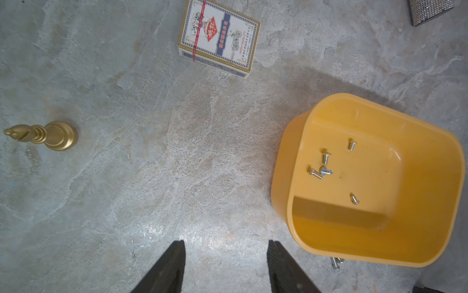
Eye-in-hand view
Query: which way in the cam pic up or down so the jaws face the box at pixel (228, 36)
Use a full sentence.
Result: In the wrist camera frame, the gripper points at the box by going up.
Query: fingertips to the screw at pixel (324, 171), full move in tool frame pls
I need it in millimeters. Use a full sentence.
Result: Measured from the fingertips in the gripper's frame, the screw at pixel (324, 171) lies 138 mm to the right, 39 mm down and 135 mm forward.
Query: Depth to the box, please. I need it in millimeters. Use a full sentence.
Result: The depth of the box is 189 mm.
